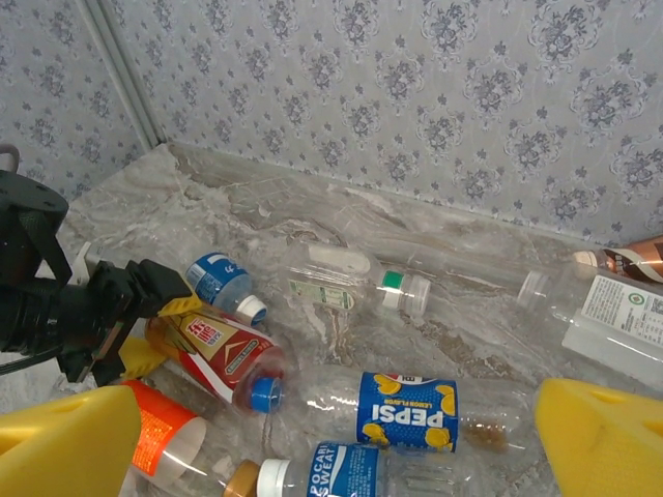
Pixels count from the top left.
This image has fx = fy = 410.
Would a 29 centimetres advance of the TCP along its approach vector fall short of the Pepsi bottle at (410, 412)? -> nope
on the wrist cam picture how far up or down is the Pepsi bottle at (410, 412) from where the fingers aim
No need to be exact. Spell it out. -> seventeen centimetres down
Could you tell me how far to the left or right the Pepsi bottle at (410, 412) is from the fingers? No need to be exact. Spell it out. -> six centimetres right
